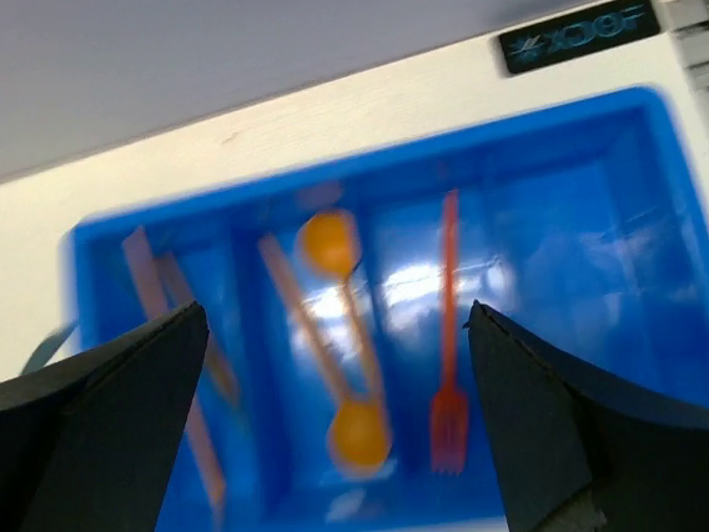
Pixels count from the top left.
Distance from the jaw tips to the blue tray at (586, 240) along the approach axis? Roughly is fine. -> About 13 cm.
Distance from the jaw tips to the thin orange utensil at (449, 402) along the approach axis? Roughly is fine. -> About 5 cm.
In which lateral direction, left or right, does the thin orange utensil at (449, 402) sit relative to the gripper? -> That's right.
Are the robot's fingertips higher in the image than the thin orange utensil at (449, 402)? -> Yes.
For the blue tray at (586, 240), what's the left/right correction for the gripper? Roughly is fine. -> Maybe 16 cm to the right.
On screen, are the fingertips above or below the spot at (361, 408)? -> In the picture, the fingertips are above the spot at (361, 408).
